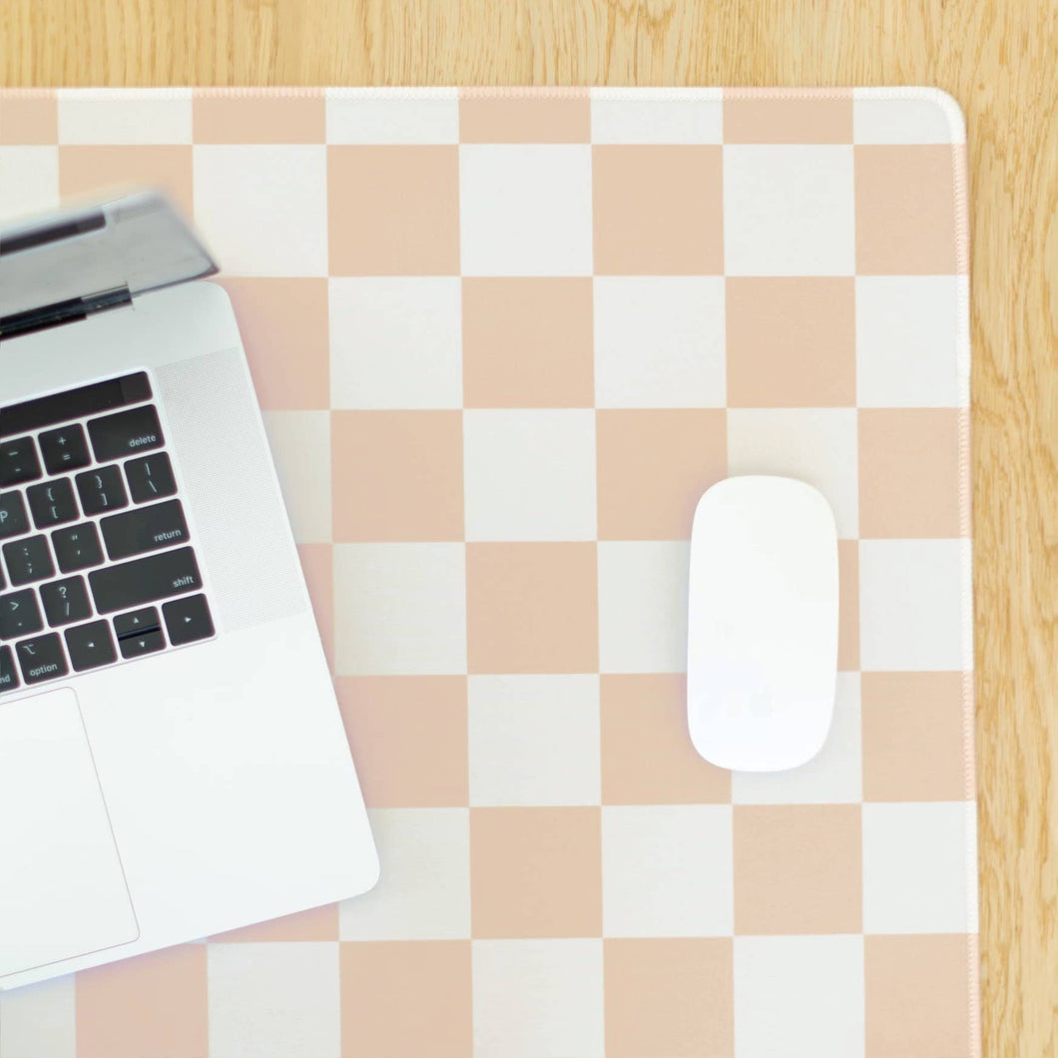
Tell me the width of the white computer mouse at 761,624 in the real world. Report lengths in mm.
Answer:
about 57 mm
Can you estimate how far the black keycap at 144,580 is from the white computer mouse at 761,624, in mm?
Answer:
about 232 mm
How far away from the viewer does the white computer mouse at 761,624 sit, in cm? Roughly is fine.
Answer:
about 54 cm
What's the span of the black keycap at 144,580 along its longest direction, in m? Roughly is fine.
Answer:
about 0.04 m
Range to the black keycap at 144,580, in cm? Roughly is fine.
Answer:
about 52 cm
